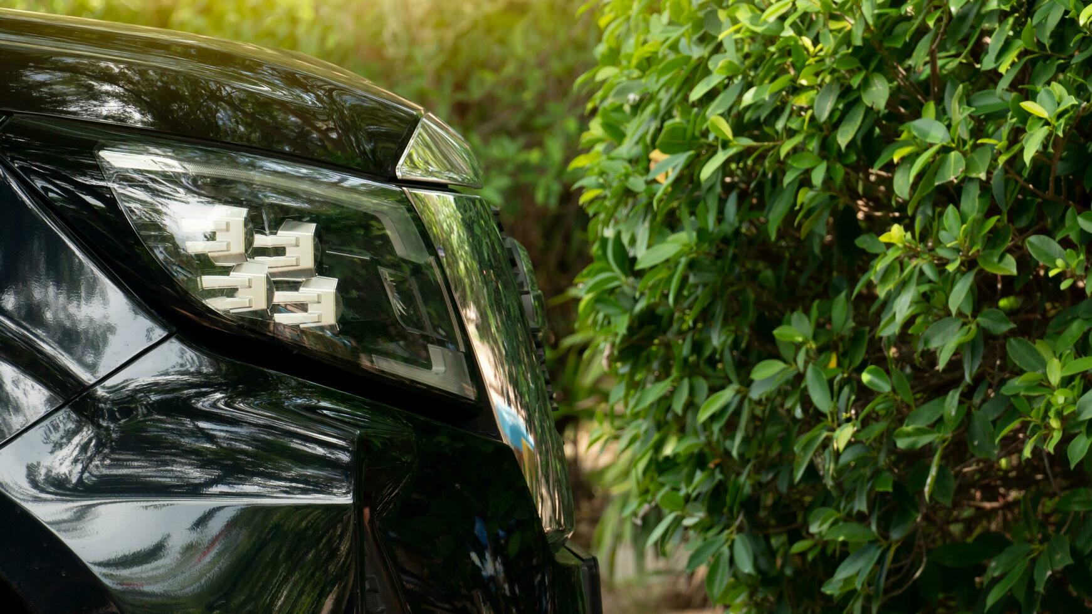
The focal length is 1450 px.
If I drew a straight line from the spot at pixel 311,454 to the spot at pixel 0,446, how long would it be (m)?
Approx. 0.34m.
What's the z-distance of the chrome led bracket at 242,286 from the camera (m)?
Approx. 1.71m.
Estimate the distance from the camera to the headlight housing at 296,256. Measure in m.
Approx. 1.73m.
